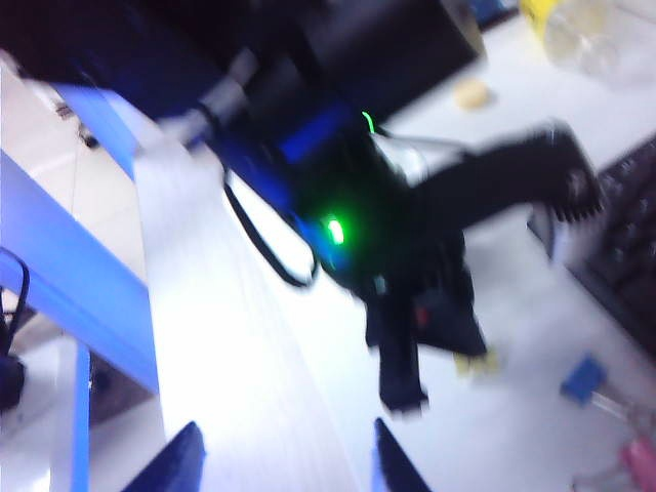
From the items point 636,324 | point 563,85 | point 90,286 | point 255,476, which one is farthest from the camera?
point 90,286

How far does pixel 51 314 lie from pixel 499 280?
0.754 m

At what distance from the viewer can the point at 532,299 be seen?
1.083 ft

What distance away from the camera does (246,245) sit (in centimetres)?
53.4

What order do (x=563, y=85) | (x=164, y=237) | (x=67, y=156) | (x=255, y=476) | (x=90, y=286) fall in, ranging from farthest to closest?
1. (x=67, y=156)
2. (x=90, y=286)
3. (x=164, y=237)
4. (x=563, y=85)
5. (x=255, y=476)

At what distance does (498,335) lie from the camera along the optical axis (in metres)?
0.322

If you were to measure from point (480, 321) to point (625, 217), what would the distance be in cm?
12.0

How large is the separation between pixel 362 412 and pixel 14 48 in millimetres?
275

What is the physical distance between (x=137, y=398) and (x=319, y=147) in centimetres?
138.7

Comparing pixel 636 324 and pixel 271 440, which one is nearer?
pixel 636 324

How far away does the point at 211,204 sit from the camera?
600mm

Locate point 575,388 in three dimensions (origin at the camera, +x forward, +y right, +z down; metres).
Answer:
(0.280, 0.144, 0.086)

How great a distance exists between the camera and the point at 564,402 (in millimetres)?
284

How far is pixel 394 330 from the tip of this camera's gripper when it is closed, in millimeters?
111

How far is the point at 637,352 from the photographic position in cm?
28.8

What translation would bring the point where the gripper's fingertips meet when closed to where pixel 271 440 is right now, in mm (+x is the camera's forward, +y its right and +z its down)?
(290, -43, 124)

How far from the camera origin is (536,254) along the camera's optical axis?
350 millimetres

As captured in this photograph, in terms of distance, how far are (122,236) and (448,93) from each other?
5.443ft

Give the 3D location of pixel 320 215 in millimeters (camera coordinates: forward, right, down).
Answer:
(206, -6, -13)

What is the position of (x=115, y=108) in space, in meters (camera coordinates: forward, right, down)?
(0.667, -0.311, -0.194)

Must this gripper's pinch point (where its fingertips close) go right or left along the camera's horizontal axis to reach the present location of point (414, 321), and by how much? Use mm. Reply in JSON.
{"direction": "right", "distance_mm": 46}

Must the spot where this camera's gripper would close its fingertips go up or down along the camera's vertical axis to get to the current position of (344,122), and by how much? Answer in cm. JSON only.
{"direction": "up", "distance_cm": 8.3}

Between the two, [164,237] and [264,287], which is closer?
[264,287]

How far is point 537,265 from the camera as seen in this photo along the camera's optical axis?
34.4 centimetres

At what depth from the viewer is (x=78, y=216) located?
80.28 inches

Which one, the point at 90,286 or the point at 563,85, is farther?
the point at 90,286

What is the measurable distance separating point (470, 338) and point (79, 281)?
0.737 metres
